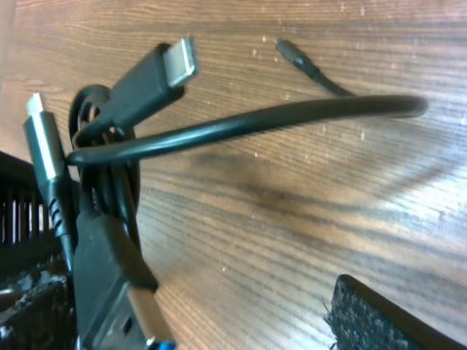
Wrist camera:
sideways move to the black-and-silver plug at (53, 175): 0.060 meters to the left
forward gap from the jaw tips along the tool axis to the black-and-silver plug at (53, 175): 0.035 meters
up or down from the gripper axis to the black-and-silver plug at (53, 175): up
